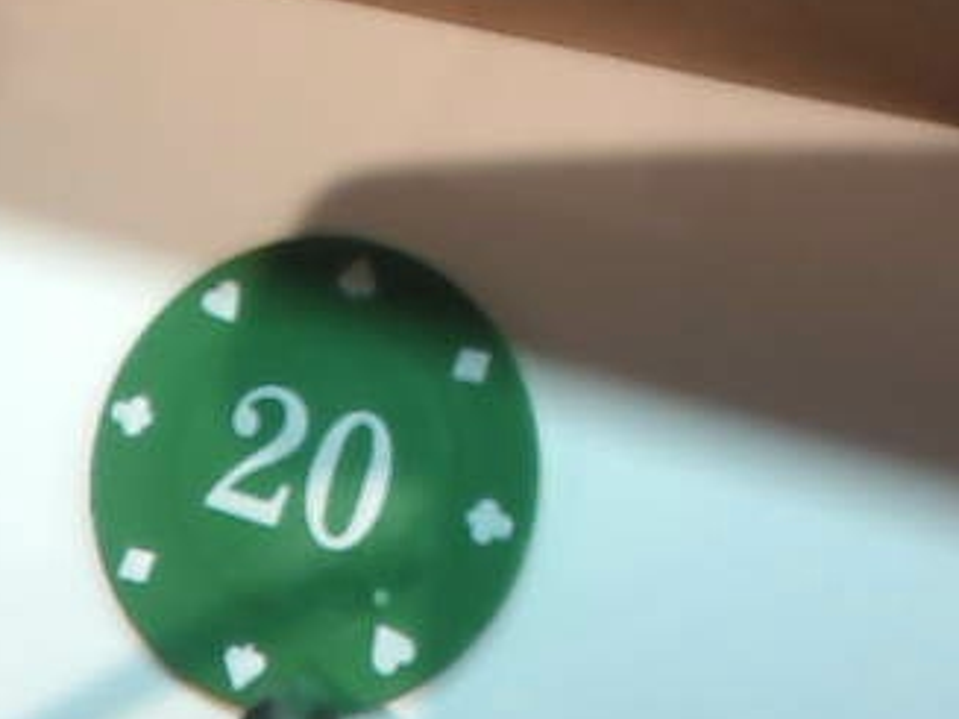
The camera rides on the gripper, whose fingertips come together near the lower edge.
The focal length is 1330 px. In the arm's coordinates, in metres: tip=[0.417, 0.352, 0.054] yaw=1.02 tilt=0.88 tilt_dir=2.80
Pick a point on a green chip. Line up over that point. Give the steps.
Green chip: pixel (318, 426)
Spot straight below the gripper: (337, 700)
Error right in the image ≈ -0.003 m
Error up in the image ≈ 0.022 m
Image right, in the arm's axes = (cos(yaw), sin(yaw)) = (cos(1.02), sin(1.02)) = (0.523, 0.852)
Image up, in the arm's axes = (-sin(yaw), cos(yaw)) = (-0.852, 0.523)
Move = error right × image right + error up × image up = -0.003 × (0.523, 0.852) + 0.022 × (-0.852, 0.523) = (-0.020, 0.009) m
Target = tip + move = (0.417, 0.352) + (-0.020, 0.009) = (0.397, 0.361) m
Length of the move = √((-0.020)² + 0.009²) = 0.022 m
Already lined up (within 0.02 m)? 0.022 ≥ 0.02, so no
